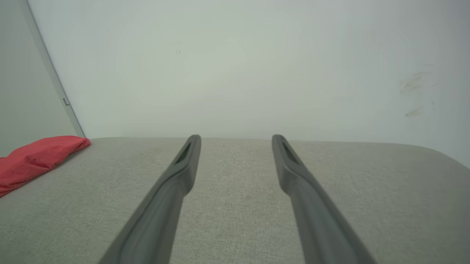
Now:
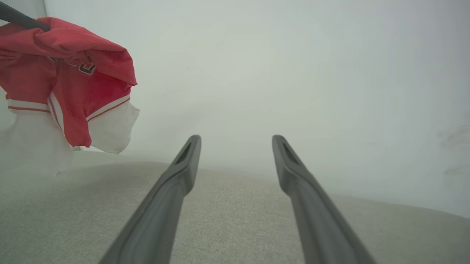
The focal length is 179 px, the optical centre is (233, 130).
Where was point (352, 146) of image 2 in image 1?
[328, 103]
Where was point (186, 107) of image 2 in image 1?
[181, 87]
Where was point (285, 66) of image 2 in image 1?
[265, 39]
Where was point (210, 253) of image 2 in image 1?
[220, 183]
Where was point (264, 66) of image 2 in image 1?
[246, 41]
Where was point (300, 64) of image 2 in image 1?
[278, 36]
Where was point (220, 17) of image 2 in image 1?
out of view
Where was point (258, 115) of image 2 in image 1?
[246, 86]
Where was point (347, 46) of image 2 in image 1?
[316, 15]
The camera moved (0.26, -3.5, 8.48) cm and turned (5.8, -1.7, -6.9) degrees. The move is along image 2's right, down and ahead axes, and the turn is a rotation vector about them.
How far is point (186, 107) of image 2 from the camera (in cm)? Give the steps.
In image 1: (181, 87)
Lens distortion: small
With the camera's turn undone = (181, 87) rotated by (-5.8, 1.7, 6.9) degrees = (192, 101)
Parallax in x = 192 - 186 = 6 px, too small to triangulate
Depth: about 61.0 cm
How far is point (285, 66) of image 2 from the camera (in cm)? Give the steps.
In image 1: (265, 39)
Lens distortion: small
With the camera's turn undone = (265, 39) rotated by (-5.8, 1.7, 6.9) degrees = (278, 65)
Parallax in x = 278 - 285 = -7 px, too small to triangulate
Depth: about 48.1 cm
